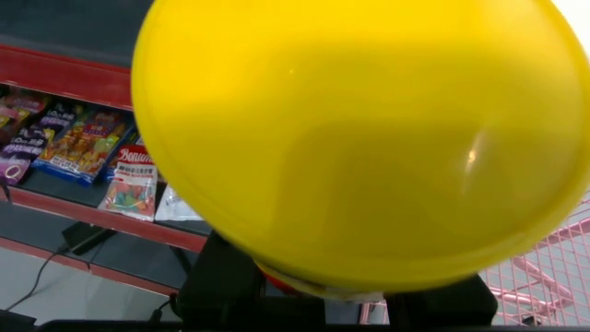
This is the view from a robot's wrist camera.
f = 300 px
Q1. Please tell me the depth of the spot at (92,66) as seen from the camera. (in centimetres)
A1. 28.6 cm

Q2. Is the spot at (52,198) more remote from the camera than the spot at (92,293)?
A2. no

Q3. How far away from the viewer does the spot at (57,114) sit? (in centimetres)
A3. 79.1 cm

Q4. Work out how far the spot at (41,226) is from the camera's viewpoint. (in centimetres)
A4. 101.2 cm

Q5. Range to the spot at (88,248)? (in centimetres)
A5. 100.3 cm

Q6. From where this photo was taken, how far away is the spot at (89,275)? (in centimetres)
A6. 103.4 cm

